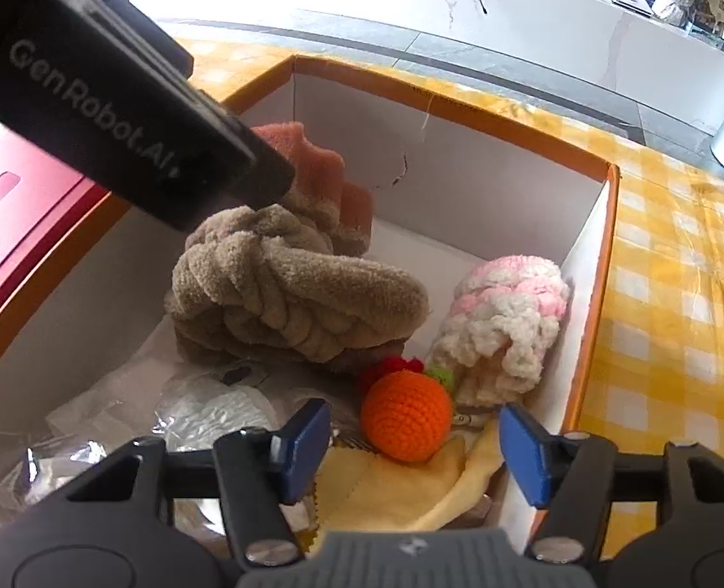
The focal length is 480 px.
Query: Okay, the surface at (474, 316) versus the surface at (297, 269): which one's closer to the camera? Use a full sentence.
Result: Checking the surface at (474, 316) against the surface at (297, 269), the one with less depth is the surface at (297, 269).
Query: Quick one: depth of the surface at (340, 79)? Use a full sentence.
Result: Looking through the camera, the surface at (340, 79) is about 11.0 inches away.
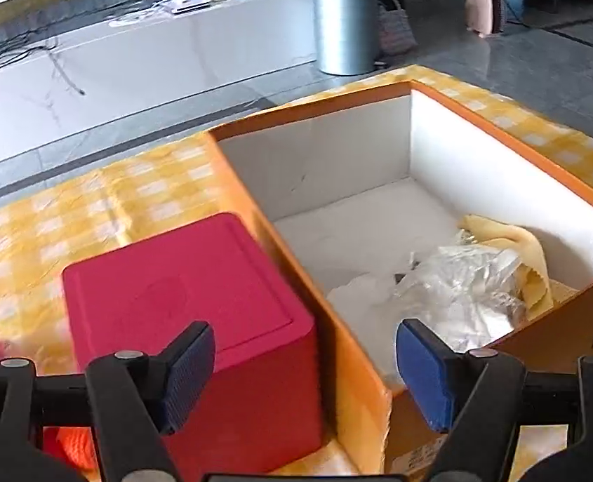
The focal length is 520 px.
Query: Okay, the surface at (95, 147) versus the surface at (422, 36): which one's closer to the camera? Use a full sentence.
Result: Checking the surface at (95, 147) against the surface at (422, 36), the one with less depth is the surface at (95, 147).
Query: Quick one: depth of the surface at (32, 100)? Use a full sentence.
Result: Looking through the camera, the surface at (32, 100) is about 59.4 inches away.
